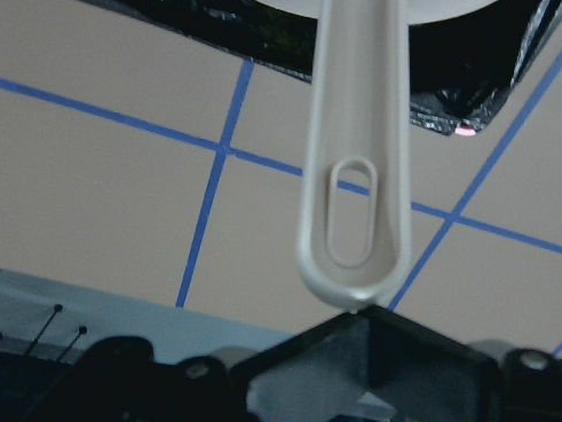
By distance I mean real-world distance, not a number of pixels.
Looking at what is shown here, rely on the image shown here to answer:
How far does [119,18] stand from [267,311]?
1.315 ft

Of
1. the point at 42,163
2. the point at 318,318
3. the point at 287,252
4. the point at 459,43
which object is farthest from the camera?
the point at 318,318

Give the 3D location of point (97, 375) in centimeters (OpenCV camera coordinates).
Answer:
(-3.4, 3.1, 10.4)

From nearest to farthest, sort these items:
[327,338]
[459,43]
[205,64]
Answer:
[327,338], [459,43], [205,64]

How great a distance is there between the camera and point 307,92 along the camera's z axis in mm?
460

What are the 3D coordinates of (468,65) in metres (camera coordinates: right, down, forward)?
(0.145, -0.112, 0.402)

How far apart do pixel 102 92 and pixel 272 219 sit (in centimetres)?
20.9

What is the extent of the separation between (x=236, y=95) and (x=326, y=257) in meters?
0.347

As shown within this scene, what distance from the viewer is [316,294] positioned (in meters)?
0.137

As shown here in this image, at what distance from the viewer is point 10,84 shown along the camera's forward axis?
0.462m

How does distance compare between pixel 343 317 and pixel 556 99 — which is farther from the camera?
pixel 556 99

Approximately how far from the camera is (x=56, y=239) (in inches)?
23.46

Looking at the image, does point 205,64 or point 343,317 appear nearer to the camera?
point 343,317

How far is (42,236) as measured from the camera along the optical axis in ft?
1.946

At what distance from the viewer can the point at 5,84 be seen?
0.462 metres

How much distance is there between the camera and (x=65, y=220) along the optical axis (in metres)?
0.576

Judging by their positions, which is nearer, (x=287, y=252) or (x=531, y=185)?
(x=531, y=185)

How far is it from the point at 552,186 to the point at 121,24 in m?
0.434

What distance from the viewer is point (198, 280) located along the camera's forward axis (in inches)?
25.37

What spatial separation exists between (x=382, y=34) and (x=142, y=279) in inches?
20.79

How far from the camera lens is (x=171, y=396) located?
0.101 metres

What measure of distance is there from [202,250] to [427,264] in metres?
0.261

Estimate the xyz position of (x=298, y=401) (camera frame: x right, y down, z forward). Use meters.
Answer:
(0.004, 0.040, 0.114)
